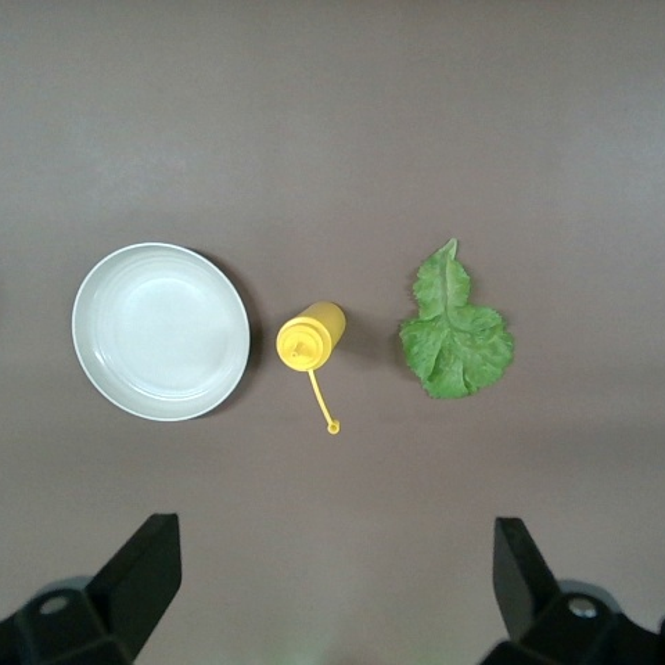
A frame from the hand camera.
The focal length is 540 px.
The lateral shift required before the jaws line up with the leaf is ten centimetres right.
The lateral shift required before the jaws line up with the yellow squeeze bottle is four centimetres left.
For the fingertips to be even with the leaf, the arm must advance forty-one centimetres.
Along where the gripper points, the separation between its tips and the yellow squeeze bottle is twenty-eight centimetres.
